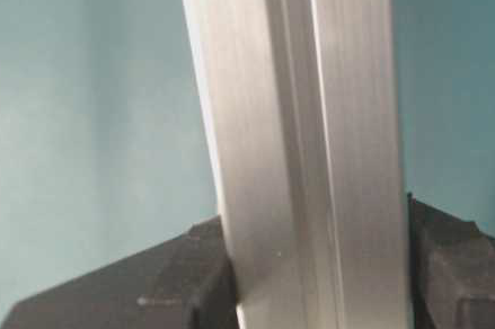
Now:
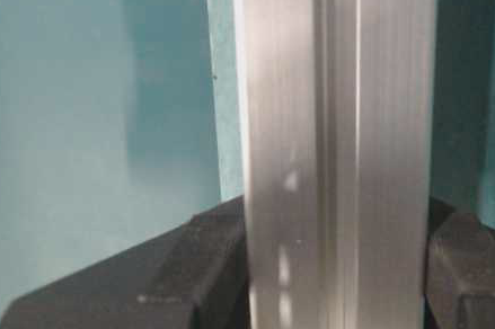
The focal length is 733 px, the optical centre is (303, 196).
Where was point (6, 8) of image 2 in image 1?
out of view
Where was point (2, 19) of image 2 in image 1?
out of view
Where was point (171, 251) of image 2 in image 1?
on the gripper
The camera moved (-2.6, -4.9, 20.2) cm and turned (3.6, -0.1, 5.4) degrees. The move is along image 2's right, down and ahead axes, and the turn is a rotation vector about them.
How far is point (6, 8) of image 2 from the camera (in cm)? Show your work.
Match in image 1: out of view, so can't triangulate
Depth ≈ 16.4 cm
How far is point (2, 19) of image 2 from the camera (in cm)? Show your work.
Match in image 1: out of view, so can't triangulate
Depth ≈ 16.5 cm
